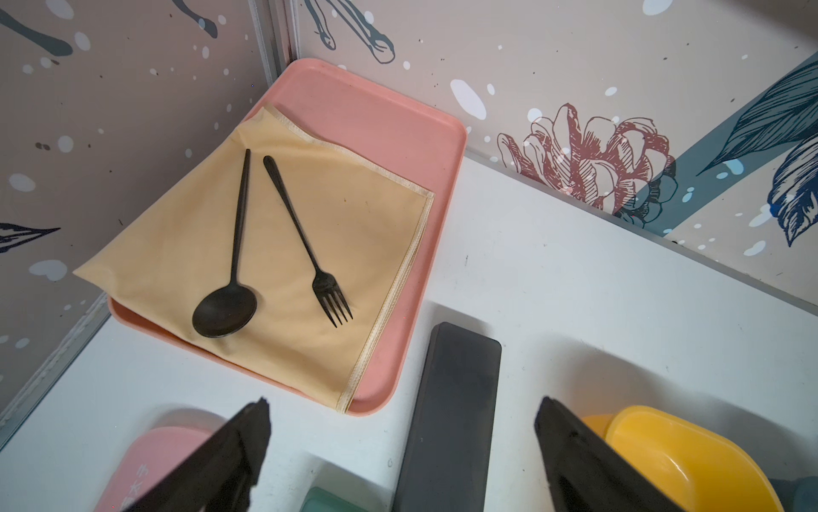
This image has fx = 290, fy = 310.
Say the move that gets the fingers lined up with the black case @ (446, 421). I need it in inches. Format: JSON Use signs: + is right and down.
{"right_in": 1.5, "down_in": 6.0}
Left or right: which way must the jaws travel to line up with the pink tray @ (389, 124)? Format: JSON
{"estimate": "left"}
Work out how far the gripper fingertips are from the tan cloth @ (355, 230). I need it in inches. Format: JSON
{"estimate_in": 9.7}
